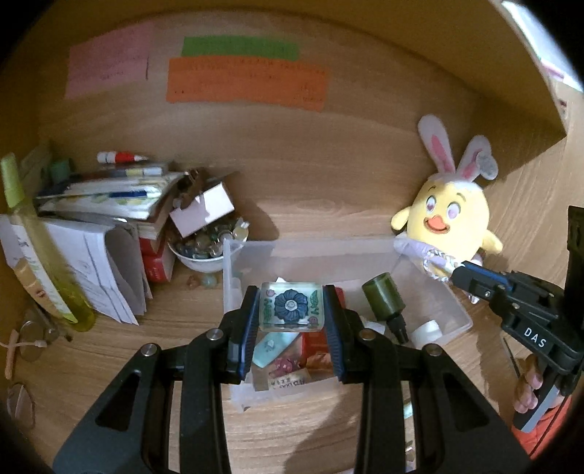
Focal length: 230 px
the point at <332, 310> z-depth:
10 centimetres
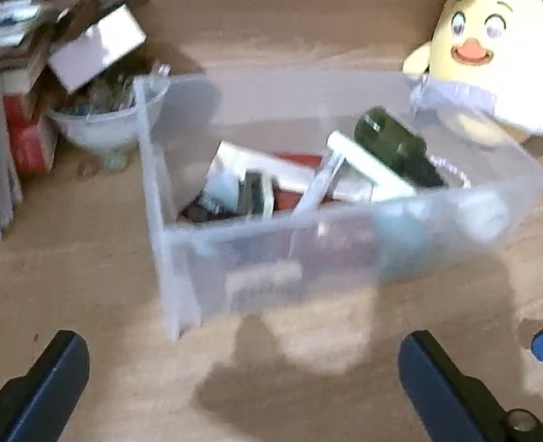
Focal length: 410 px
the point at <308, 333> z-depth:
22 centimetres
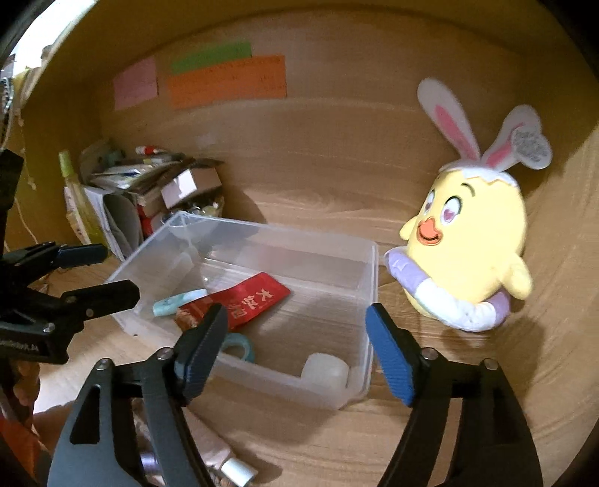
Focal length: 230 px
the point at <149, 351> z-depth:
21 centimetres
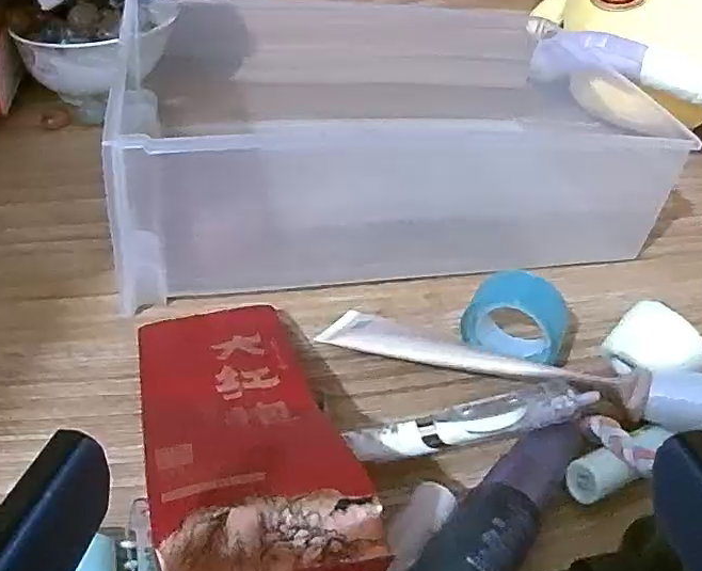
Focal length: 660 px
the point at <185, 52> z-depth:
34 centimetres
